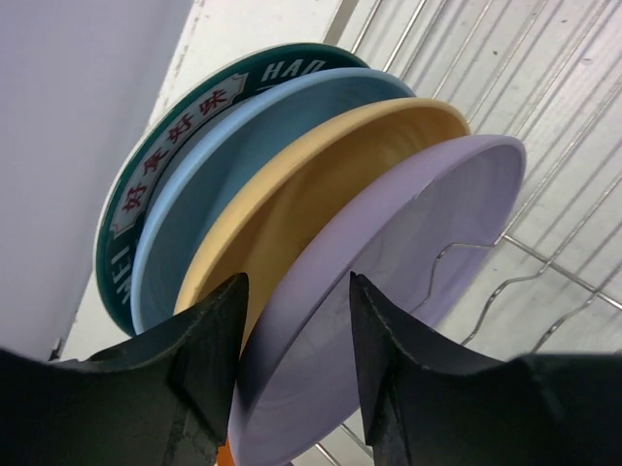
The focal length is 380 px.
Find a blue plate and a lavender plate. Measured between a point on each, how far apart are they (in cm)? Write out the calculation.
Blue plate: at (182, 218), depth ≈ 15.1 cm
Lavender plate: at (463, 198), depth ≈ 19.3 cm
Offset across the image ≈ 12.9 cm
Depth offset = 19.3 - 15.1 = 4.2 cm
Straight-line distance = √(offset across the image² + depth offset²) = √(12.9² + 4.2²) = 13.6 cm
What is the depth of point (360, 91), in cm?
16.5
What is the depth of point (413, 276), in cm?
21.3
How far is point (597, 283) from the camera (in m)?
0.239
